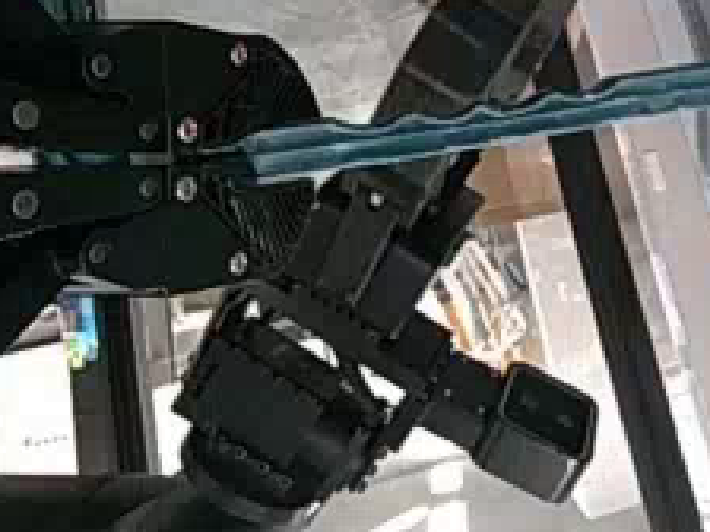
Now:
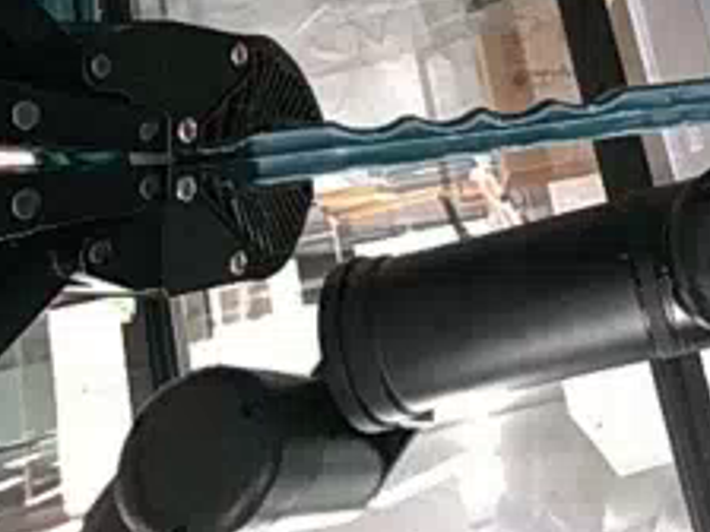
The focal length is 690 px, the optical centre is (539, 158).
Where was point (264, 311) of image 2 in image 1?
hidden
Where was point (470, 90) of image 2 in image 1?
hidden
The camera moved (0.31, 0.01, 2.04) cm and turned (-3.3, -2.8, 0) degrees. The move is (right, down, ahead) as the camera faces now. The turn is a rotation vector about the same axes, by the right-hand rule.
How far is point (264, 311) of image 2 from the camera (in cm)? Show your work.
Same point in image 1: hidden, so can't triangulate
Estimated depth: about 123.1 cm
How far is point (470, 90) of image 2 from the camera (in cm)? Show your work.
Same point in image 1: hidden, so can't triangulate
Estimated depth: about 139.0 cm
